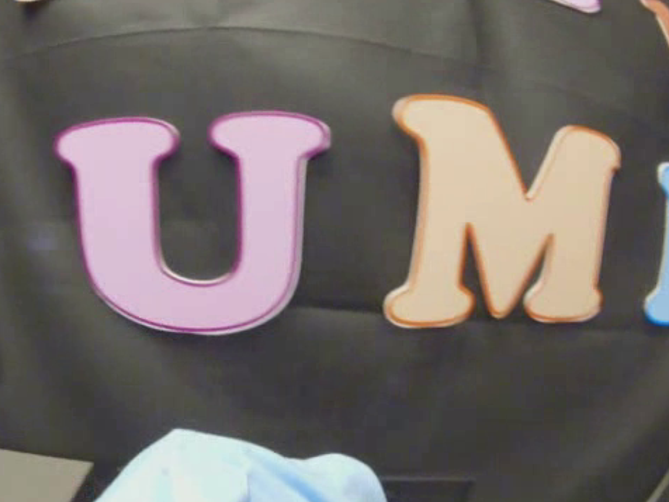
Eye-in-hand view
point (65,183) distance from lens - 39.2 centimeters
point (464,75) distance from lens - 44.1 centimeters
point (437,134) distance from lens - 44.0 centimeters
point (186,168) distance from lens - 41.4 centimeters
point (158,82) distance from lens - 39.9 centimeters
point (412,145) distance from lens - 44.0 centimeters
